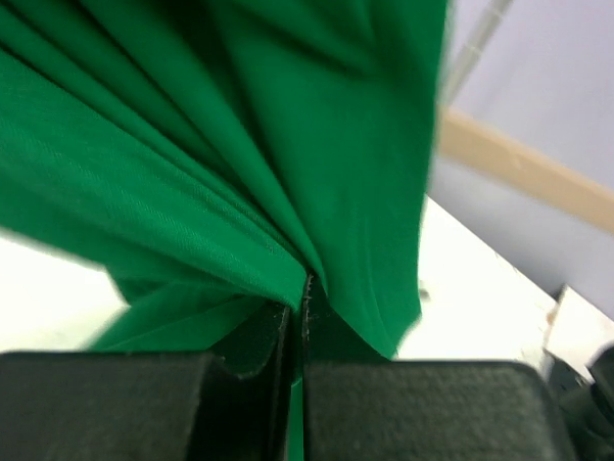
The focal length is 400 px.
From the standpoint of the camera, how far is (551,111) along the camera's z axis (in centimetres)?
60.7

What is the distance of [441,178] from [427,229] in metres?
0.152

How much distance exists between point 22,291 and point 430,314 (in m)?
0.431

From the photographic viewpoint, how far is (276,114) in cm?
12.2

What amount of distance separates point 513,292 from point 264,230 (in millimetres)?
592

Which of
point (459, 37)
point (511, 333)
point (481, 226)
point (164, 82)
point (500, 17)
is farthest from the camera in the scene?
point (481, 226)

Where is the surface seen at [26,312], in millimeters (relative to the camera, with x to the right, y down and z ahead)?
(-225, 66, 322)

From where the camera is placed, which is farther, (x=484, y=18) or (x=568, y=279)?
(x=568, y=279)

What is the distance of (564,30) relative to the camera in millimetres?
568

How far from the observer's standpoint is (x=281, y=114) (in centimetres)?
12.2

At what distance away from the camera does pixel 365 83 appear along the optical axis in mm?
123

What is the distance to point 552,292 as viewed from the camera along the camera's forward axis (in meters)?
0.683

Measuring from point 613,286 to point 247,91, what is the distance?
0.734 meters

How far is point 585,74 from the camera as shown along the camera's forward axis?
1.860 feet

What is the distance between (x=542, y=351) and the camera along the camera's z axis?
1.752 ft

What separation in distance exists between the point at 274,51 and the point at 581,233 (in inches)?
27.19

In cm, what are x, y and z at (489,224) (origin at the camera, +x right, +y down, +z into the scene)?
(33.4, -1.1, 71.5)

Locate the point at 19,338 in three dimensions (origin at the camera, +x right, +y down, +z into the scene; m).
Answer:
(-0.219, 0.083, 0.306)

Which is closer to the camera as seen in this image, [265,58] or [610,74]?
[265,58]

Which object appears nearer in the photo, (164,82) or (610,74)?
(164,82)

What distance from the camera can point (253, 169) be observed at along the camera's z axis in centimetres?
12.6

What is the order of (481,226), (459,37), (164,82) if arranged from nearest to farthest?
(164,82), (459,37), (481,226)

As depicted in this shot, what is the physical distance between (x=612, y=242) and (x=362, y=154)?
667 mm
